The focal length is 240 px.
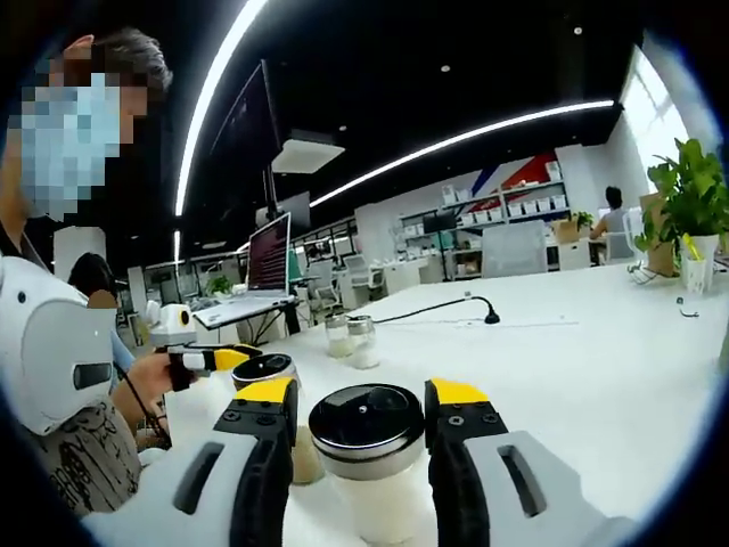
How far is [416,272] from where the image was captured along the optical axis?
364.9 centimetres

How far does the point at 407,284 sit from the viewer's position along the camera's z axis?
3521 mm

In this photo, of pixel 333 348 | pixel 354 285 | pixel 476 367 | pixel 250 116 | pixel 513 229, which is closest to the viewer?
pixel 476 367

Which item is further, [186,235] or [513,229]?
[186,235]

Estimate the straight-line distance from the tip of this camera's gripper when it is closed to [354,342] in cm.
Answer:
29.1

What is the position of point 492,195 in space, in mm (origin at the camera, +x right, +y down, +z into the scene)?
(2674, -1582, 4227)

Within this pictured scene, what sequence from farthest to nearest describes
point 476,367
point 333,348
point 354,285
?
1. point 354,285
2. point 333,348
3. point 476,367

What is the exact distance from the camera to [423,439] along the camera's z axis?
82mm

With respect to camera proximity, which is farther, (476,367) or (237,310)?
(237,310)

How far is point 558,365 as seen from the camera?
0.783 ft

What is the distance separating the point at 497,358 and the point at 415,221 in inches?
210.24

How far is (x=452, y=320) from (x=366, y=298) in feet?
11.410

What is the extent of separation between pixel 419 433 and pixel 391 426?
0.042 feet

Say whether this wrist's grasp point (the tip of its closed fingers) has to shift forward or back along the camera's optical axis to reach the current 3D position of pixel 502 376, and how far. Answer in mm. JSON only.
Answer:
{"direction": "forward", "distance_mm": 145}

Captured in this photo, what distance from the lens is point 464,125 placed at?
309.2cm

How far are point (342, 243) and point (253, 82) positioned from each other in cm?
528.8

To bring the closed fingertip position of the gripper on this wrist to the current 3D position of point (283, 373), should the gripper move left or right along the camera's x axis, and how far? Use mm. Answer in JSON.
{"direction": "left", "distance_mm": 71}

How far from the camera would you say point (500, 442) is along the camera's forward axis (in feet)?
0.158

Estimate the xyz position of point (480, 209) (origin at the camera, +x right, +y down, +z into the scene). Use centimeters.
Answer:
(252.9, -136.2, 459.1)

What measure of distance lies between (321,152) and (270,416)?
137.07 inches

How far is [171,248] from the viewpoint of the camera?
3.966 metres

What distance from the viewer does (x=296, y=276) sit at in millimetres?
2026

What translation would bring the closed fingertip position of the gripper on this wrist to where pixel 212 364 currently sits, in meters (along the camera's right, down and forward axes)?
(-0.217, 0.071, 0.139)

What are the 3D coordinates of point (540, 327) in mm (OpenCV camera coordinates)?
(356, 110, 374)

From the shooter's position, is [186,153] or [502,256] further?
[186,153]

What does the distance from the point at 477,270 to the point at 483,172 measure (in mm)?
2160

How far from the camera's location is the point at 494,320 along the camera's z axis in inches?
18.63
